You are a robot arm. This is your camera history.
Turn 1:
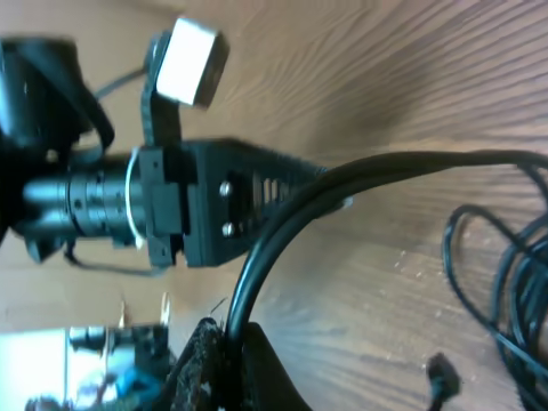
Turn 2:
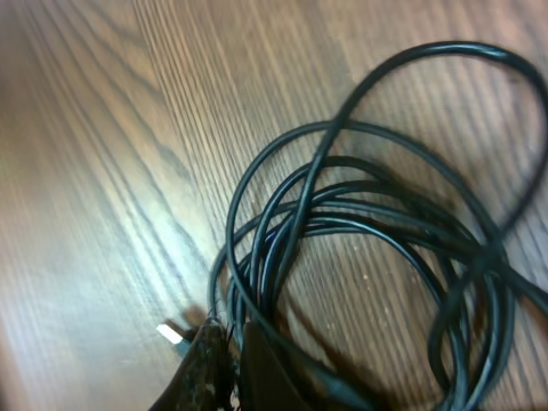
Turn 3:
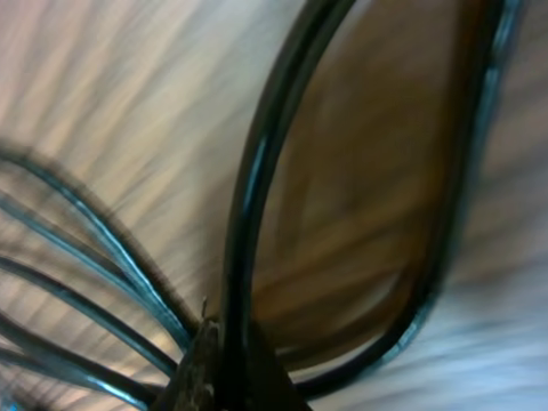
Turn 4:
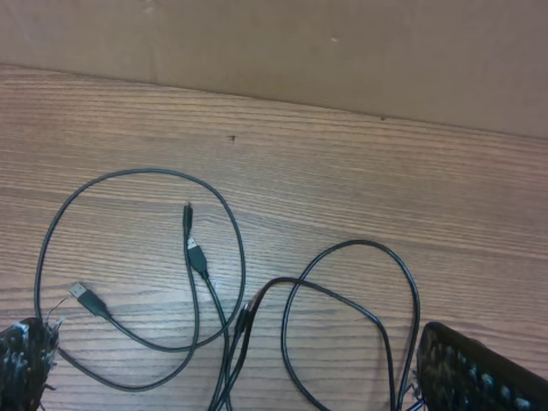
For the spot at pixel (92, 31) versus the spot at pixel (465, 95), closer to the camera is the spot at pixel (92, 31).
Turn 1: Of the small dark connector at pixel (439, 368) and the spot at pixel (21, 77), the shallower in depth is the spot at pixel (21, 77).
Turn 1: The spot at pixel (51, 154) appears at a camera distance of 216 millimetres.
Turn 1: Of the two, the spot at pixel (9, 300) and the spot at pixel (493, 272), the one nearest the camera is the spot at pixel (493, 272).
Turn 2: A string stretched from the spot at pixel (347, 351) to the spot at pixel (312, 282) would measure 35 millimetres.
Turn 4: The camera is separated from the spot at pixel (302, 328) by 395 millimetres.
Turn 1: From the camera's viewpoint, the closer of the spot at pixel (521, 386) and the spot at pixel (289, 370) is the spot at pixel (521, 386).
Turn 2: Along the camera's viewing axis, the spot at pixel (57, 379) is 232 millimetres out.
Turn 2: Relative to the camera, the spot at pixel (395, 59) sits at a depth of 162 millimetres.
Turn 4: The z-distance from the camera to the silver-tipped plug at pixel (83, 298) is 361 millimetres.
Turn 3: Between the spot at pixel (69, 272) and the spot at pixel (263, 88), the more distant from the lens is the spot at pixel (69, 272).
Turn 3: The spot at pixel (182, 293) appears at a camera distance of 97 millimetres.
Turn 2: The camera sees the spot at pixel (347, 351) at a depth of 176 millimetres.
